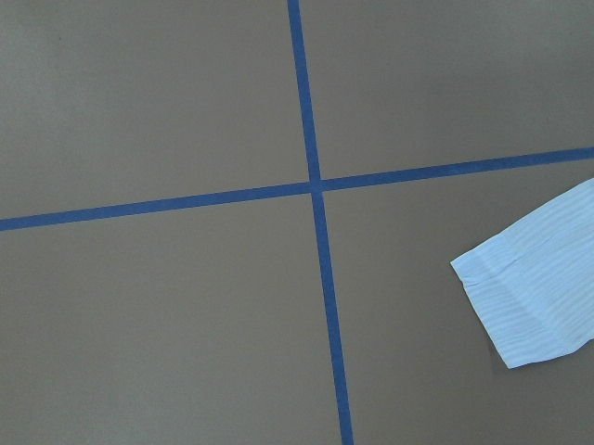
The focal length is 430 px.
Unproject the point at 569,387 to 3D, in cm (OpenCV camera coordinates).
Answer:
(23.0, 13.8, 36.4)

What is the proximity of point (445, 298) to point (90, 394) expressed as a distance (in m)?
0.319

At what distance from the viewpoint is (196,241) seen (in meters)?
0.375

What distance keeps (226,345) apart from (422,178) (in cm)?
22.2

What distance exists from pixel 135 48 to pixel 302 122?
0.529 feet

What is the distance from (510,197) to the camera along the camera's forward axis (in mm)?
370

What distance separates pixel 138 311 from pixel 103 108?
0.594 feet

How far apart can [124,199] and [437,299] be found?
0.933ft

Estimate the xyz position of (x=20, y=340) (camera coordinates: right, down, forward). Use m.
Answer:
(-0.242, 0.101, 0.377)

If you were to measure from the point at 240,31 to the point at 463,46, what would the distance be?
19.4 centimetres

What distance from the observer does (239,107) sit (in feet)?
1.237

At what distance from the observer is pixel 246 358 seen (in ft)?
1.220

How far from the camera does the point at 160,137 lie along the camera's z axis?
1.240ft

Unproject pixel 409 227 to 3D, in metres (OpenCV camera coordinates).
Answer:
(0.097, 0.002, 0.371)

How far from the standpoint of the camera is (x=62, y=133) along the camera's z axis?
0.380m

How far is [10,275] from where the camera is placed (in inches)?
14.88

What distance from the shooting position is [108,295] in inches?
14.80

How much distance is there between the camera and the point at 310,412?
37.0 centimetres
